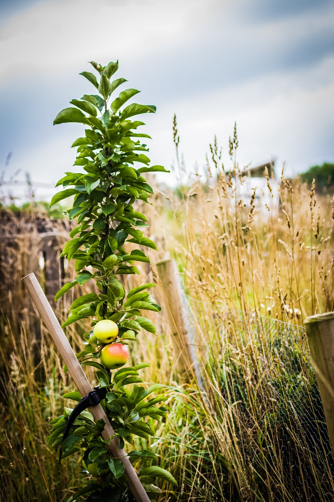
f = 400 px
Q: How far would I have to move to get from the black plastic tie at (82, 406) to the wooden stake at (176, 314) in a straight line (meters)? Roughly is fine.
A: I'd say 0.83 m.
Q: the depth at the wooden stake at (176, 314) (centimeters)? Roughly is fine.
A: Maybe 175 cm.
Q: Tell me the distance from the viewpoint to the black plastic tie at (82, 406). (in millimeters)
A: 969 mm, roughly.
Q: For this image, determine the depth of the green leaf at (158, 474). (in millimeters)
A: Depth: 1088 mm.
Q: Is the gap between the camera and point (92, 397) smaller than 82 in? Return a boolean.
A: True
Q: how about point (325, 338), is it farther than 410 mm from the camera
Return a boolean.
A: True
